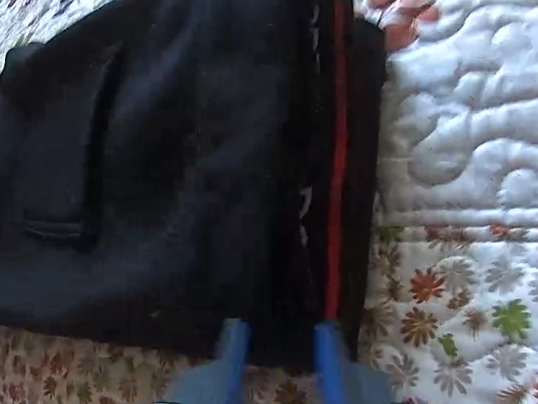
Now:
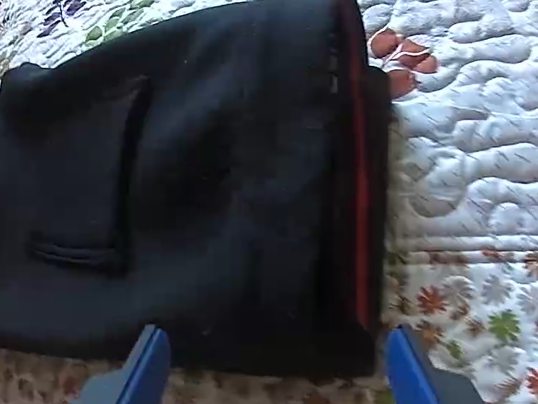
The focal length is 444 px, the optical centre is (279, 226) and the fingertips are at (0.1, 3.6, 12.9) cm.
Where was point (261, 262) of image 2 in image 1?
[212, 238]
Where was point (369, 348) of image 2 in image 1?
[348, 339]
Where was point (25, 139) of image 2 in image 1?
[23, 115]
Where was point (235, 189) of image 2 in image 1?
[192, 159]
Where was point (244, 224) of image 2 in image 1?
[199, 196]
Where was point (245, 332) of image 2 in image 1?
[201, 313]
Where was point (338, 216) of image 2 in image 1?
[302, 186]
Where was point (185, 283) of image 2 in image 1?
[144, 260]
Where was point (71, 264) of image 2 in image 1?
[50, 239]
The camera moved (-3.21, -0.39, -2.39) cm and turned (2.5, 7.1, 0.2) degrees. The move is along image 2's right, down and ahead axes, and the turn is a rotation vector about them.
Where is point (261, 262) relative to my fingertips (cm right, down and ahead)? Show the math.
In image 1: (212, 238)
Lens distortion: small
Corrected for the turn = (212, 238) rotated by (-2.5, -7.1, -0.2) degrees = (154, 258)
Parallax in x = 154 - 261 = -107 px
Pixels from centre = 154 - 279 = -125 px
Depth = (focal length × move right - pixels from centre × move ahead) / parallax = (444 × (-3.21) - (-125) × (-2.39)) / (-107) = (-1425.24 - 298.75) / (-107) = -1723.99 / (-107) = 16.1 cm
Right of the camera = (x - centre x) × depth / focal length = (261 - 279) × 16.1 / 444 = -0.7 cm
Down from the camera = (y - centre y) × depth / focal length = (262 - 226) × 16.1 / 444 = 1.3 cm
Offset = (right, down, depth) - fingertips = (-0.7, 1.3, 16.1) - (0.1, 3.6, 12.9) = (-0.8, -2.3, 3.2) cm
Between the fingers? no
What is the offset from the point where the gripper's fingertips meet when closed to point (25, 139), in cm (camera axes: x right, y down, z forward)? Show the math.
In image 1: (23, 115)
Lens distortion: too large to triangulate
Depth ≈ 25.6 cm
Right of the camera ≈ -16.8 cm
Down from the camera ≈ -5.7 cm
Offset = (right, down, depth) - fingertips = (-16.8, -5.7, 25.6) - (0.1, 3.6, 12.9) = (-16.9, -9.3, 12.7) cm
Between the fingers? no
